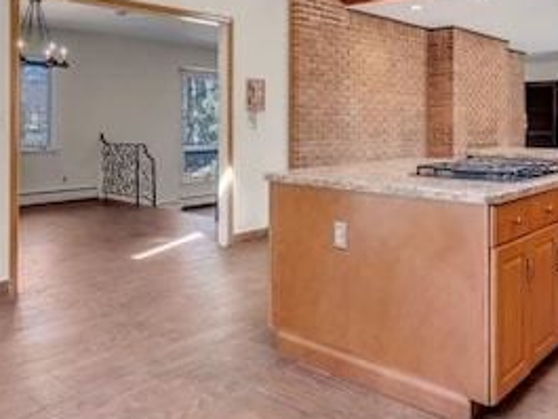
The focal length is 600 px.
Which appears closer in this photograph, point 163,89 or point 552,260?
point 552,260

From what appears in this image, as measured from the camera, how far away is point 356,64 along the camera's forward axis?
6.44 m

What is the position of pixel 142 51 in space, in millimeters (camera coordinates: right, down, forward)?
(-2196, -2557, 9305)

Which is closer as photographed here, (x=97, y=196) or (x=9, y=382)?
(x=9, y=382)

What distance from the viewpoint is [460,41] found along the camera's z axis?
7435mm

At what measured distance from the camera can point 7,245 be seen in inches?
160

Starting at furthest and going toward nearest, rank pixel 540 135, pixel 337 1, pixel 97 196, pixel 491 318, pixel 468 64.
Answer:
pixel 540 135, pixel 97 196, pixel 468 64, pixel 337 1, pixel 491 318

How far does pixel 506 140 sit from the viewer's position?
29.9 feet

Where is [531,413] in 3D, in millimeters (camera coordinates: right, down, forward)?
(1014, 797, 2541)

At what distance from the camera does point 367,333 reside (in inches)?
108

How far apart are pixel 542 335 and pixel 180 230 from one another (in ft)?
14.2

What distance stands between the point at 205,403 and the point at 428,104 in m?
5.85

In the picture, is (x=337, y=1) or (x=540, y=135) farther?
(x=540, y=135)

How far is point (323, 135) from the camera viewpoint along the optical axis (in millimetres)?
6184

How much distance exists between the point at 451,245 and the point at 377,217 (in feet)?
1.17

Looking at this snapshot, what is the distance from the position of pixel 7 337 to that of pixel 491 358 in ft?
8.22

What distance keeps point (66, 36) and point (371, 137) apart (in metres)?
4.80

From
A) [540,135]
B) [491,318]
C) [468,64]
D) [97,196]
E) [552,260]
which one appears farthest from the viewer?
[540,135]

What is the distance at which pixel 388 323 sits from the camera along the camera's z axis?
2.67 meters

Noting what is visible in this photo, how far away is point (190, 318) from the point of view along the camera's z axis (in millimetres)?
3677

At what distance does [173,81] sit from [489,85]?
16.5 feet

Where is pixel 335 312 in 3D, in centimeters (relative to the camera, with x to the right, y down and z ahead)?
(26, 46, 287)

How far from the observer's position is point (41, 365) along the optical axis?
304 cm
